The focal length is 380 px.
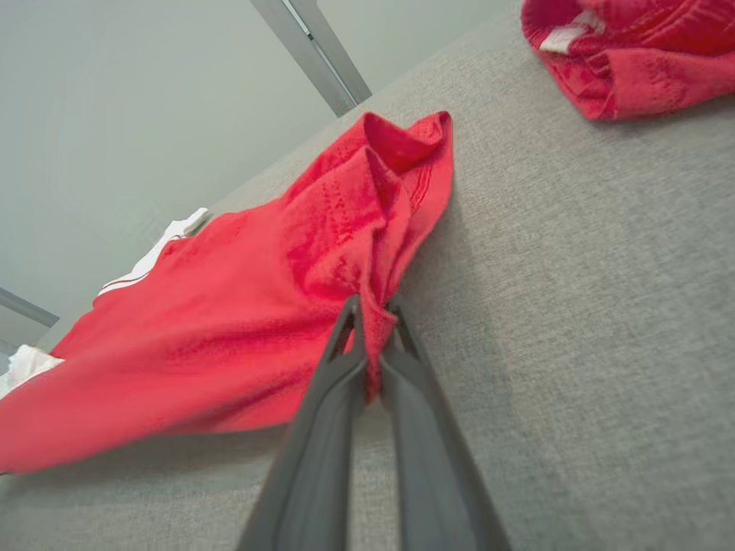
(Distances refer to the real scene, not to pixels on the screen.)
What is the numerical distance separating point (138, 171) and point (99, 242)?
0.218 metres

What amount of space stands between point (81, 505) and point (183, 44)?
1.922 ft

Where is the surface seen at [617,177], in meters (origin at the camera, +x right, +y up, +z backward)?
(0.093, 0.037, -0.139)

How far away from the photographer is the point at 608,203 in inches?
5.31

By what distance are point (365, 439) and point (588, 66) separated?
0.192 meters

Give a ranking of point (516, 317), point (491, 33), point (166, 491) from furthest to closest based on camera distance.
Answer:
point (491, 33)
point (166, 491)
point (516, 317)

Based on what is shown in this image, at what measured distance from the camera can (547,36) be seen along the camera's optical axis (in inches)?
7.47

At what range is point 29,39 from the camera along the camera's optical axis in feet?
1.650

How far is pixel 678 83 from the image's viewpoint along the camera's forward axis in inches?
5.06

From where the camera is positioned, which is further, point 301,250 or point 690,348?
point 301,250

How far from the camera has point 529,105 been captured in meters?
0.188

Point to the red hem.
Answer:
(373, 337)

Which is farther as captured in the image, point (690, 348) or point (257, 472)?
point (257, 472)

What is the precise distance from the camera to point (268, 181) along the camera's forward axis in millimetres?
332

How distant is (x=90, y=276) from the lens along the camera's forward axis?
2.734ft

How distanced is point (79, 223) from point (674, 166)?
91.8 cm

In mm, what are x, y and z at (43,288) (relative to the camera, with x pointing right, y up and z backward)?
(-762, -30, -846)

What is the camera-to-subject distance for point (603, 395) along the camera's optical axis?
0.348ft
